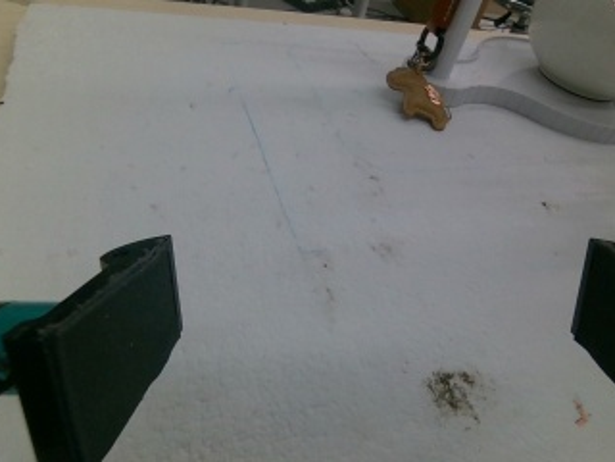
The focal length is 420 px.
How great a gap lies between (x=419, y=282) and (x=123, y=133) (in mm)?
173

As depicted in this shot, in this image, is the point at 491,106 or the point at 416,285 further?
the point at 491,106

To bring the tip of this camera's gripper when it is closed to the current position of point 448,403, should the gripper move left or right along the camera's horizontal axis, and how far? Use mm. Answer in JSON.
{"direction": "right", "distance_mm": 37}

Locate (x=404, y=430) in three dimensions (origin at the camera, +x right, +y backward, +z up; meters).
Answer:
(0.035, -0.146, -0.071)

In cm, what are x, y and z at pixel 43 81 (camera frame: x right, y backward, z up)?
(-15.2, -24.8, 8.6)

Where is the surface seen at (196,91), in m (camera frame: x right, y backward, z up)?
(-0.070, -0.271, 0.089)

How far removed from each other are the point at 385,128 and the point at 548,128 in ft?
0.507

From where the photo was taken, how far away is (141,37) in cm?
30.5

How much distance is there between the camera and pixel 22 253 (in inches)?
6.66

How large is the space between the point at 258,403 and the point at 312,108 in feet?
0.653

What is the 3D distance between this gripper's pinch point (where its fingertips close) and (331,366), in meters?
0.066

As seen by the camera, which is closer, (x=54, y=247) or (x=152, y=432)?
(x=152, y=432)

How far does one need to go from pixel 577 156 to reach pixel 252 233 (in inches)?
10.40

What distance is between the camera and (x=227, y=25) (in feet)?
1.142

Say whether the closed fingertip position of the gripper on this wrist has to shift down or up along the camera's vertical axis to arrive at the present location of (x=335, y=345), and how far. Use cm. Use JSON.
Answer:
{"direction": "down", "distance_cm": 3.9}

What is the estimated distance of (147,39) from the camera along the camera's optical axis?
1.003ft

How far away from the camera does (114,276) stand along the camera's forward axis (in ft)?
0.241

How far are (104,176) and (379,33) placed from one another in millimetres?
307

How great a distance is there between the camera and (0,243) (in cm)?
17.1

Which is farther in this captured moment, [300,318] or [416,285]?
[416,285]

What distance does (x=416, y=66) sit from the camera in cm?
31.0

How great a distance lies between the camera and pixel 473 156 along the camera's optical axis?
0.915 ft

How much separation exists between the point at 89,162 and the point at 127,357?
0.165 m

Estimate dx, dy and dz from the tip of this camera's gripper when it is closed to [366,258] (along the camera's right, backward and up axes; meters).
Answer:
(0.011, -0.087, -0.007)

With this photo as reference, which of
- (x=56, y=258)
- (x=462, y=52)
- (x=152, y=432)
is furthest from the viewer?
(x=462, y=52)

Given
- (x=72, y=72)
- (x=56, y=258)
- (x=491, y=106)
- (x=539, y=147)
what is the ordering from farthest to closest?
(x=491, y=106) → (x=539, y=147) → (x=72, y=72) → (x=56, y=258)

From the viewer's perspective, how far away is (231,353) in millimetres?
156
